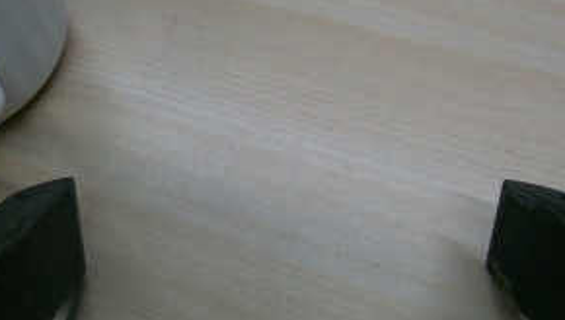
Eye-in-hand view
As the crow flies, the surface at (106,305) to the surface at (353,184) is 2.6 inches.
distance from the surface at (308,160) to the surface at (297,4) is roughly 2.4 inches
Relative to the camera, the surface at (297,4) is deeper than the surface at (308,160) by 1.2 inches.
The surface at (106,305) has a depth from the camera of 3.6 inches.
In the real scene, the surface at (256,272) and the surface at (415,229) are separated by 1.6 inches, point to point.
The estimated depth of the surface at (415,229) from the camera is 4.2 inches.
Relative to the camera, the surface at (353,184) sits at a depth of 4.4 inches.
The photo places the surface at (484,172) at a depth of 4.6 inches.
